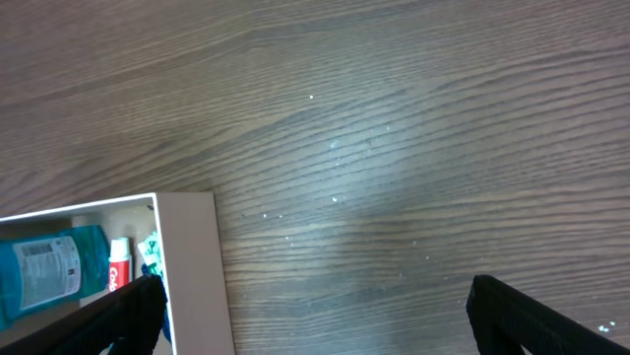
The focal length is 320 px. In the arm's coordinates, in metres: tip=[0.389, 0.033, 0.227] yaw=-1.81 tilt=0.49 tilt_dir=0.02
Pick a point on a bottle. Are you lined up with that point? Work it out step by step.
Bottle: pixel (53, 264)
Spot straight below the gripper: (344, 221)
Error right in the image ≈ -0.272 m
Error up in the image ≈ -0.040 m
Image right, in the arm's axes = (cos(yaw), sin(yaw)) = (cos(-1.81), sin(-1.81)) = (-0.237, -0.972)
Image up, in the arm's axes = (-sin(yaw), cos(yaw)) = (0.972, -0.237)
Move = error right × image right + error up × image up = -0.272 × (-0.237, -0.972) + (-0.040) × (0.972, -0.237) = (0.026, 0.274) m
Target = tip + move = (0.389, 0.033) + (0.026, 0.274) = (0.415, 0.307) m
Distance to move = √(0.026² + 0.274²) = 0.275 m
Lined up (within 0.02 m)? 0.275 ≥ 0.02, so no
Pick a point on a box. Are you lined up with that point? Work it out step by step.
Box: pixel (175, 213)
Spot straight below the gripper: (344, 221)
Error right in the image ≈ -0.141 m
Error up in the image ≈ 0.012 m
Image right, in the arm's axes = (cos(yaw), sin(yaw)) = (cos(-1.81), sin(-1.81)) = (-0.237, -0.972)
Image up, in the arm's axes = (-sin(yaw), cos(yaw)) = (0.972, -0.237)
Move = error right × image right + error up × image up = -0.141 × (-0.237, -0.972) + 0.012 × (0.972, -0.237) = (0.045, 0.134) m
Target = tip + move = (0.389, 0.033) + (0.045, 0.134) = (0.434, 0.167) m
Distance to move = √(0.045² + 0.134²) = 0.141 m
Lined up (within 0.02 m)? 0.141 ≥ 0.02, so no
